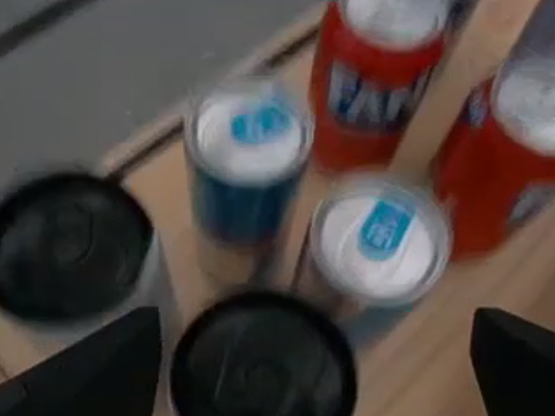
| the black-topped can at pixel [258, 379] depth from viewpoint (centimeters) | 15.9 |
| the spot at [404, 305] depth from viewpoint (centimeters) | 20.2 |
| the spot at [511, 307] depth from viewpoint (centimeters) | 39.1 |
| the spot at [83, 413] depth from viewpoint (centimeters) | 7.1 |
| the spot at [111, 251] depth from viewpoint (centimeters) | 17.5 |
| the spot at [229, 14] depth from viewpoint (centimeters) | 161.6 |
